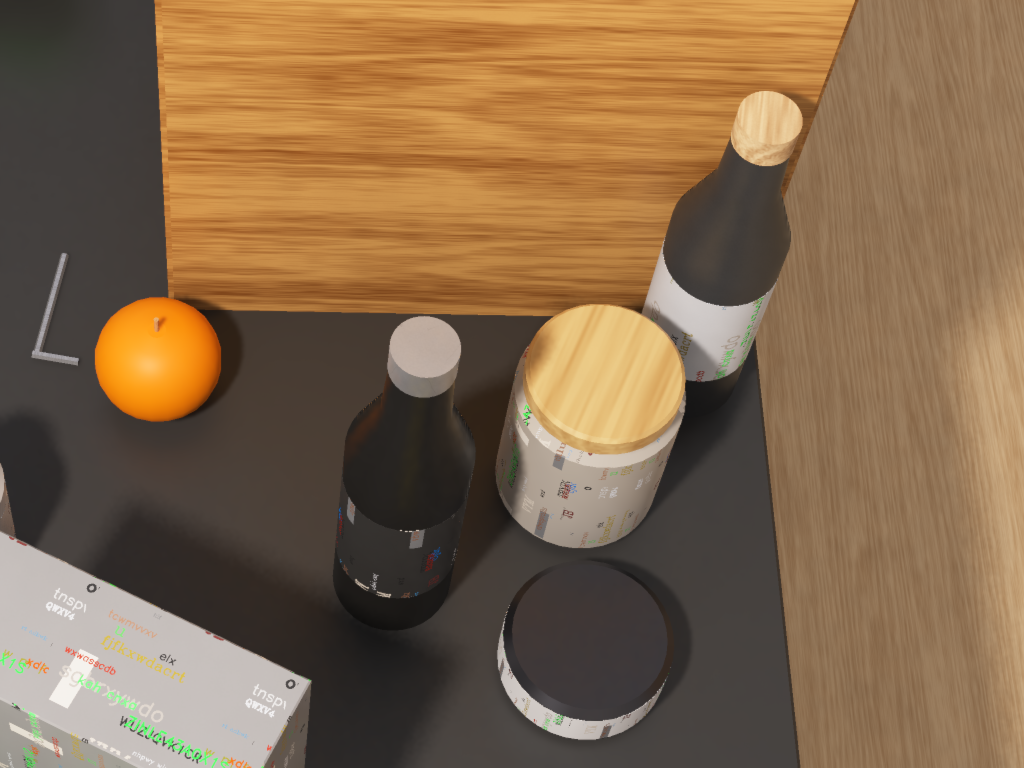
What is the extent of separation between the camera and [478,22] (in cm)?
100.1

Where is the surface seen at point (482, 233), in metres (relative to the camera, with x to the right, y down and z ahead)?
(-0.015, -0.077, 1.151)

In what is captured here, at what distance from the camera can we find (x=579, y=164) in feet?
3.613

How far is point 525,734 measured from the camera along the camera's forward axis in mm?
1105

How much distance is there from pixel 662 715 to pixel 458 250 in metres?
0.261

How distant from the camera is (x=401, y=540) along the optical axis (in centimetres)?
103.3

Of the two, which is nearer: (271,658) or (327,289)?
(271,658)

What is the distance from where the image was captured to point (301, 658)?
1.112 metres

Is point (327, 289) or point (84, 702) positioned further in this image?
point (327, 289)

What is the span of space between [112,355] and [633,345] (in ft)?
0.865

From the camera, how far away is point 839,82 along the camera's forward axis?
2167mm

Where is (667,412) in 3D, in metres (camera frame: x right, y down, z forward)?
(0.074, 0.014, 1.070)

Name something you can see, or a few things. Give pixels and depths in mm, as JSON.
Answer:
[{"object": "jar", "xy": [590, 425], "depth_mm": 1061}, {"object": "can", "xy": [585, 650], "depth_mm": 1092}]

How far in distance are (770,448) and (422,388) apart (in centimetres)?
105.2

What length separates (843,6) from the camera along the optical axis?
1.003 metres

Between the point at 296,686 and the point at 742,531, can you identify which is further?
the point at 742,531

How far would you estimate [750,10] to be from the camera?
1003 millimetres

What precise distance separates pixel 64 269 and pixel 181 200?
0.123 m
